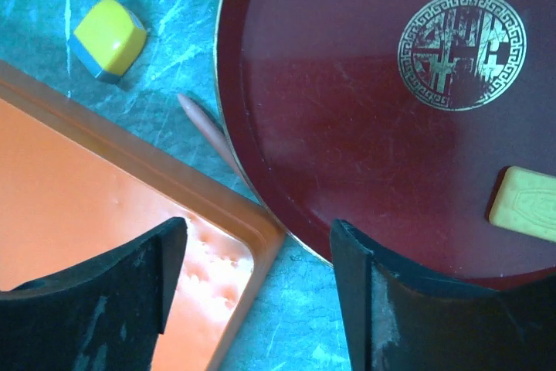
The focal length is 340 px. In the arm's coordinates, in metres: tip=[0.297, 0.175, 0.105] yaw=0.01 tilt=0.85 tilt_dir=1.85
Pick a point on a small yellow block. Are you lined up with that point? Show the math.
Small yellow block: at (543, 202)
Spot straight below the gripper: (302, 203)
Error right in the picture ≈ 0.141 m
Error up in the picture ≈ 0.006 m
Picture right, in the arm's axes = (cos(yaw), sin(yaw)) = (cos(0.01), sin(0.01)) = (1.000, 0.010)
Picture up, in the arm's axes = (-sin(yaw), cos(yaw)) = (-0.010, 1.000)
Move = error right · picture right + error up · picture up = 0.141 · (1.000, 0.010) + 0.006 · (-0.010, 1.000) = (0.141, 0.007) m
Goal = tip + move = (0.297, 0.175) + (0.141, 0.007) = (0.438, 0.182) m
Distance to move = √(0.141² + 0.007²) = 0.141 m
Lined up (within 0.02 m)? 0.141 ≥ 0.02, so no
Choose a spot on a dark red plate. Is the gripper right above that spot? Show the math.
Dark red plate: at (391, 98)
Spot straight below the gripper: (302, 203)
Error right in the picture ≈ 0.059 m
Error up in the picture ≈ 0.069 m
Picture right, in the arm's axes = (cos(yaw), sin(yaw)) = (cos(0.01), sin(0.01)) = (1.000, 0.010)
Picture up, in the arm's axes = (-sin(yaw), cos(yaw)) = (-0.010, 1.000)
Move = error right · picture right + error up · picture up = 0.059 · (1.000, 0.010) + 0.069 · (-0.010, 1.000) = (0.058, 0.070) m
Goal = tip + move = (0.297, 0.175) + (0.058, 0.070) = (0.355, 0.245) m
Distance to move = √(0.058² + 0.070²) = 0.091 m
Lined up (within 0.02 m)? 0.091 ≥ 0.02, so no
